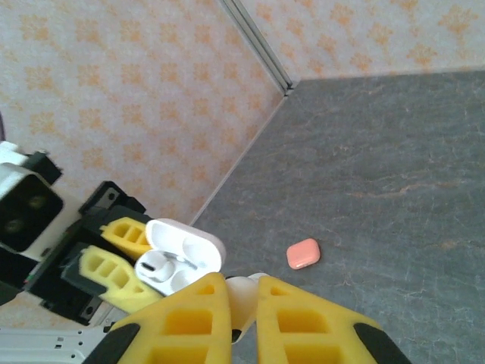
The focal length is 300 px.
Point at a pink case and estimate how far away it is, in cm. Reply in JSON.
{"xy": [303, 254], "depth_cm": 51.1}
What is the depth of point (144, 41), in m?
0.71
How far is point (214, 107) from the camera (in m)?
0.86
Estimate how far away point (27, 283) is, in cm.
20.0
